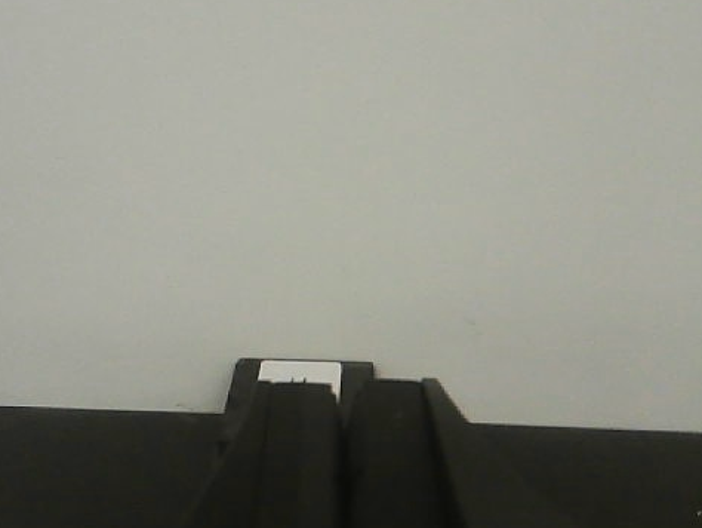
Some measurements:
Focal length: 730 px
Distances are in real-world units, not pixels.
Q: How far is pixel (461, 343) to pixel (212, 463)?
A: 28.3 centimeters or so.
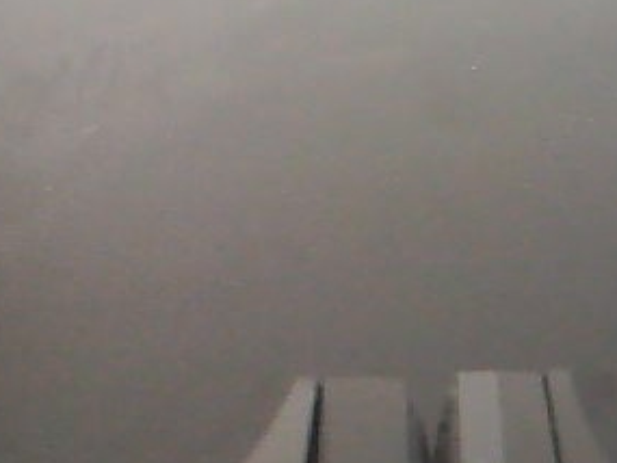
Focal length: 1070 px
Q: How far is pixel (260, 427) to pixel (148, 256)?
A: 9.5 centimeters or so.
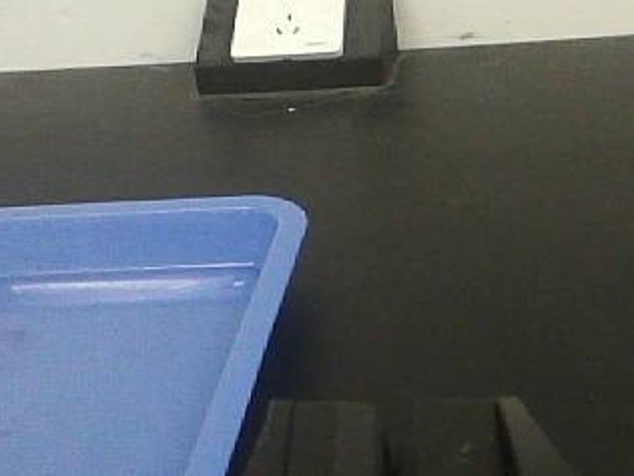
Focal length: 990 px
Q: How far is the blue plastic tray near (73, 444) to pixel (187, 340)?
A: 7.4 centimeters or so.
